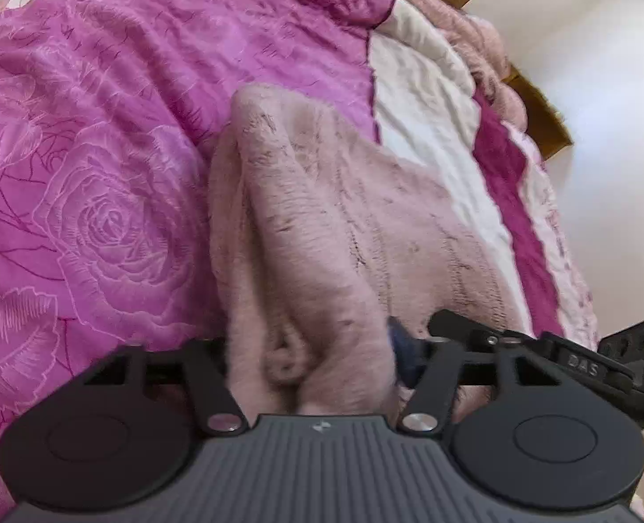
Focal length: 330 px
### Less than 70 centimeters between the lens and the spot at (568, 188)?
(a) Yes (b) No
b

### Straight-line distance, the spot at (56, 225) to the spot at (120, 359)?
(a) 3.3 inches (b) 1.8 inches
a

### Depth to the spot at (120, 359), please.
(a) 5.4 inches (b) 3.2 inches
b

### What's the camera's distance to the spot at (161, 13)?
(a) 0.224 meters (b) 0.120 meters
a

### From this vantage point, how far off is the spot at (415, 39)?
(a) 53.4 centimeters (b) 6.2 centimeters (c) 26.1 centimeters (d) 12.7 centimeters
a

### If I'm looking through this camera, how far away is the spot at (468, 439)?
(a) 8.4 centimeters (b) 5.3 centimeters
b

